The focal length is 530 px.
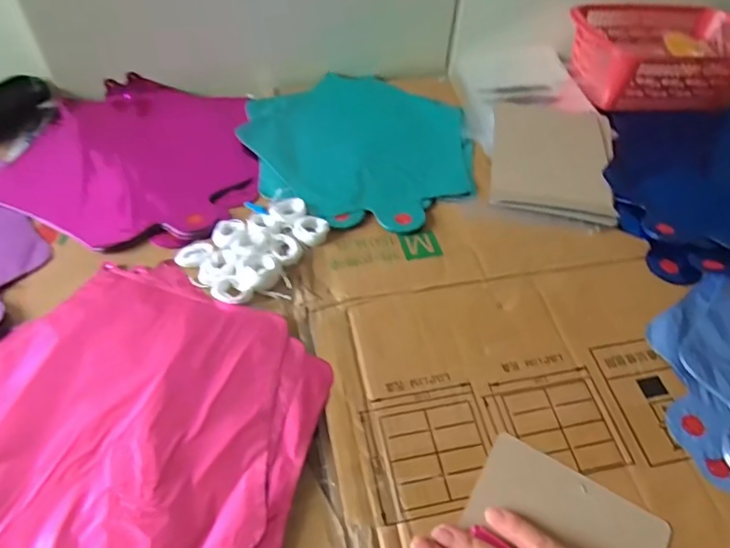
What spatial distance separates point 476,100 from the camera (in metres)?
0.628

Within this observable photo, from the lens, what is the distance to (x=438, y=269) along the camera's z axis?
0.446 meters

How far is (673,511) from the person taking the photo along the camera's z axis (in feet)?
1.098

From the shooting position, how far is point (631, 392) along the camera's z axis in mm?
383

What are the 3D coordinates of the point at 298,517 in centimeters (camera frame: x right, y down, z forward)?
(-4.0, 14.9, 32.4)

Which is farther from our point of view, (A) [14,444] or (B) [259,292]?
(B) [259,292]

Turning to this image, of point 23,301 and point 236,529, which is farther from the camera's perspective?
point 23,301

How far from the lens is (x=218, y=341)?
39.1 cm

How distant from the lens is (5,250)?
44.8cm

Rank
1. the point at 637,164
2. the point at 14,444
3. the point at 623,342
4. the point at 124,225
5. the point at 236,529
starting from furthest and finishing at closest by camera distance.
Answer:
the point at 637,164, the point at 124,225, the point at 623,342, the point at 14,444, the point at 236,529

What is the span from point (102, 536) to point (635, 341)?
0.388 metres

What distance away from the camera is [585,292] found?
0.437m

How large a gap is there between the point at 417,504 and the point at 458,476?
32 mm

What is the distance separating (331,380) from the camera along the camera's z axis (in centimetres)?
37.8

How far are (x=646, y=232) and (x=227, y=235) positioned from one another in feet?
1.217

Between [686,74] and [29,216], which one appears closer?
[29,216]

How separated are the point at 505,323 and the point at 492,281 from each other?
0.133ft

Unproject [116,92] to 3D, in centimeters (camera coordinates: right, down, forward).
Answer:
(-28.6, -20.9, 60.9)

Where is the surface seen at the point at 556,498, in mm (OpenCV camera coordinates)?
(121, 143, 337)

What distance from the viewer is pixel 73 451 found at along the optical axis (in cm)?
33.8

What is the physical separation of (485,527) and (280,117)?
0.450 metres

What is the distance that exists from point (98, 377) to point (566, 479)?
324 millimetres

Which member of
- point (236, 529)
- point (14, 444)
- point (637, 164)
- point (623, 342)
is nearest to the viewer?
point (236, 529)
